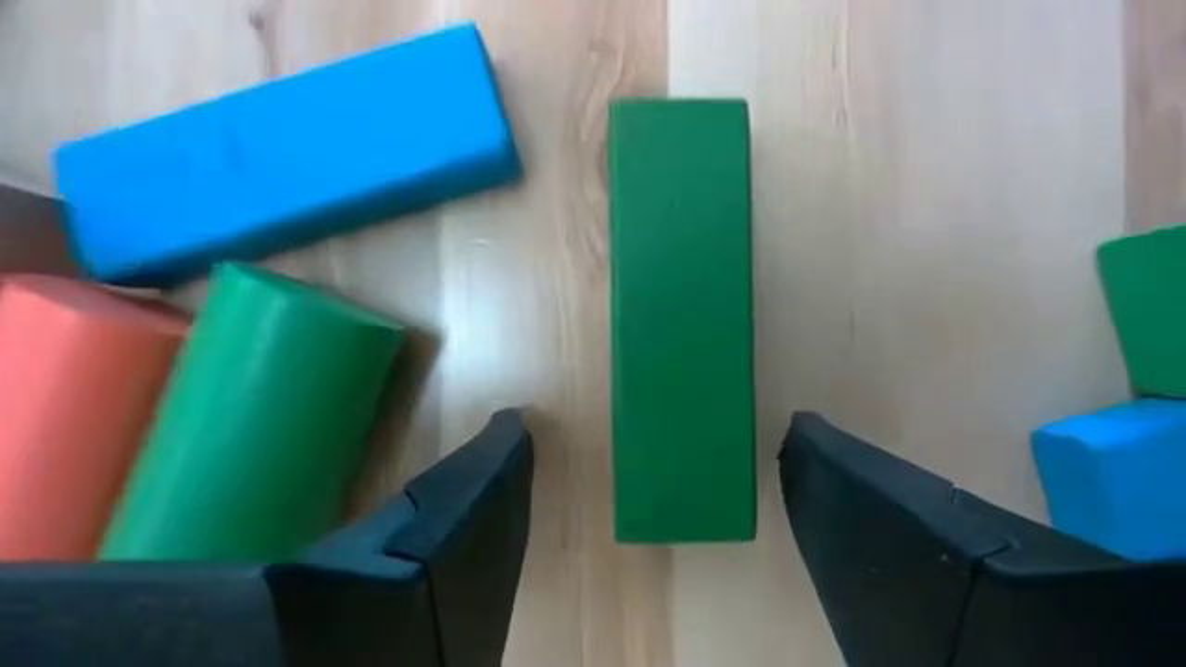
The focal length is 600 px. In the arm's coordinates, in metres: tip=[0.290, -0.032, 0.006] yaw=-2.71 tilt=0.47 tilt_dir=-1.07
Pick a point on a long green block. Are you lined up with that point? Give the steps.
Long green block: pixel (686, 497)
Where the gripper would land: (654, 443)
Error right in the image ~ 0.005 m
Error up in the image ~ -0.008 m
Image right, in the arm's axes = (cos(yaw), sin(yaw)) = (cos(-2.71), sin(-2.71)) = (-0.908, -0.418)
Image up, in the arm's axes = (-sin(yaw), cos(yaw)) = (0.418, -0.908)
Move = error right * image right + error up * image up = 0.005 * (-0.908, -0.418) + (-0.008) * (0.418, -0.908) = (-0.008, 0.005) m
Target = tip + move = (0.290, -0.032) + (-0.008, 0.005) = (0.282, -0.027) m
Distance to move = sqrt((-0.008)**2 + 0.005**2) = 0.009 m
Lined up (within 0.02 m)? 0.009 < 0.02, so yes
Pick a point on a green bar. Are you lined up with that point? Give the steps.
Green bar: pixel (249, 462)
Where the gripper would land: (654, 443)
Error right in the image ~ -0.059 m
Error up in the image ~ -0.001 m
Image right, in the arm's axes = (cos(yaw), sin(yaw)) = (cos(-2.71), sin(-2.71)) = (-0.908, -0.418)
Image up, in the arm's axes = (-sin(yaw), cos(yaw)) = (0.418, -0.908)
Move = error right * image right + error up * image up = -0.059 * (-0.908, -0.418) + (-0.001) * (0.418, -0.908) = (0.053, 0.026) m
Target = tip + move = (0.290, -0.032) + (0.053, 0.026) = (0.343, -0.006) m
Distance to move = sqrt(0.053**2 + 0.026**2) = 0.059 m
Lined up (within 0.02 m)? 0.059 >= 0.02, so no
